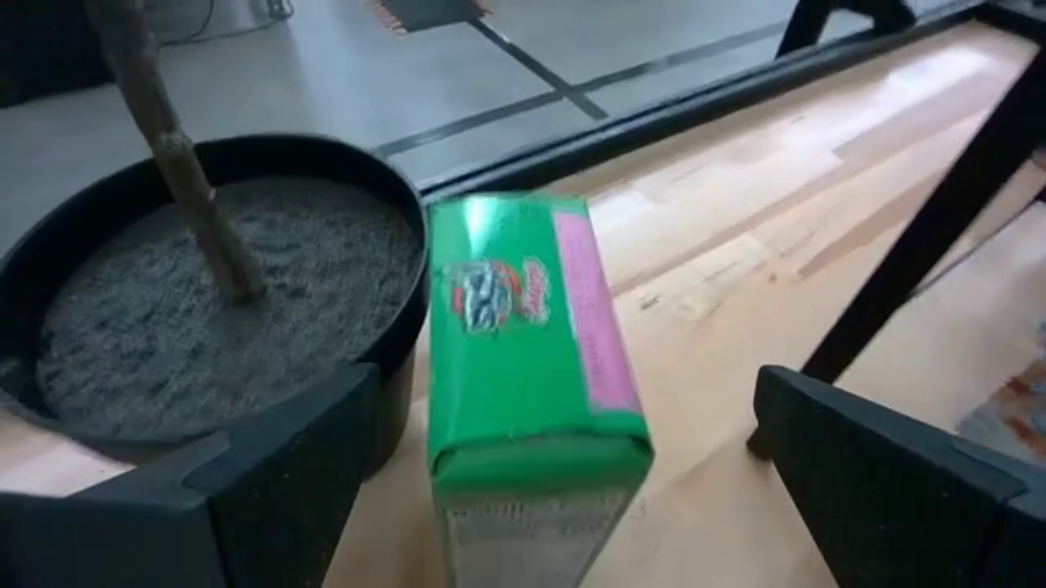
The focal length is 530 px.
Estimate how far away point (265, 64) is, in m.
2.27
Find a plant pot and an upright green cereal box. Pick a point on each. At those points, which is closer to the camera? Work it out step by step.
Plant pot: pixel (196, 278), depth: about 16.8 cm
Upright green cereal box: pixel (527, 351), depth: about 9.9 cm
Depths: 9.9 < 16.8
Closer: upright green cereal box
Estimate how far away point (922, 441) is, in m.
0.07
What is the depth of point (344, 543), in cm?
19.3
